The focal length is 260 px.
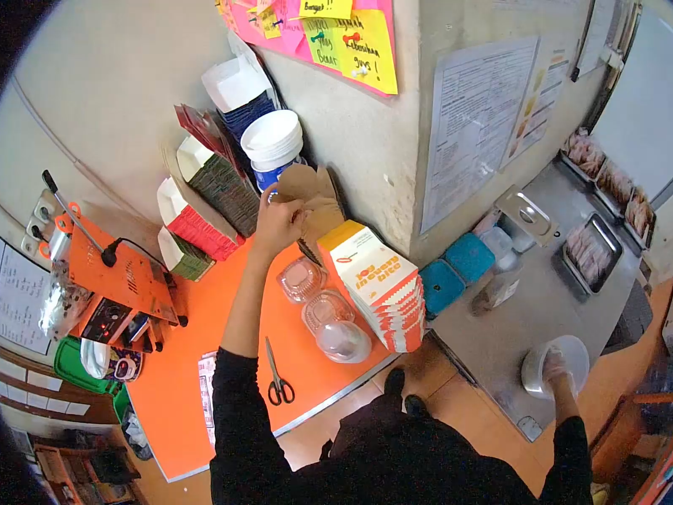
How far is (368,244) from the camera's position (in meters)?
0.50

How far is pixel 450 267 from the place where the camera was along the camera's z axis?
0.58 m

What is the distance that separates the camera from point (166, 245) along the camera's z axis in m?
0.77

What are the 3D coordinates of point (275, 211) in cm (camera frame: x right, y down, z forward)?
(-10.2, -6.8, 42.2)

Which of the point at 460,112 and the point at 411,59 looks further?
the point at 460,112

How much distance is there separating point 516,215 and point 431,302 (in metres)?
0.33

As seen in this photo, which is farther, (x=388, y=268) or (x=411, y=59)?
(x=388, y=268)

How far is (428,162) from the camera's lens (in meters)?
0.25

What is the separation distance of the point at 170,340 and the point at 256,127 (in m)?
0.79

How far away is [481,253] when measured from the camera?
0.58 metres

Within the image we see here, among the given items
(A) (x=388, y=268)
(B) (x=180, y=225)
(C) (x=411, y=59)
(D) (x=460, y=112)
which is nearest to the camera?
(C) (x=411, y=59)

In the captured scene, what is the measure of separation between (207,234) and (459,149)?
713mm

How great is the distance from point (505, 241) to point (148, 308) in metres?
1.06

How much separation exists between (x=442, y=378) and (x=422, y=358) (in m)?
0.17

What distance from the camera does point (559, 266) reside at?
578 millimetres

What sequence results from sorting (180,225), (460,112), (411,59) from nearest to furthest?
(411,59), (460,112), (180,225)

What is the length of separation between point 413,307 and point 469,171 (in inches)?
9.48

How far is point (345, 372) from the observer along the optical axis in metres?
0.79

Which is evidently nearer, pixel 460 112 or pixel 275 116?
pixel 460 112

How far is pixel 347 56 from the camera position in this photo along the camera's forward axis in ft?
0.60

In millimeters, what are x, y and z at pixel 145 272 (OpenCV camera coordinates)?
(-673, 68, 723)

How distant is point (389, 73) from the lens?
0.16 m

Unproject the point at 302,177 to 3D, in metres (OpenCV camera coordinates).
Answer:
(-0.080, -0.174, 0.583)
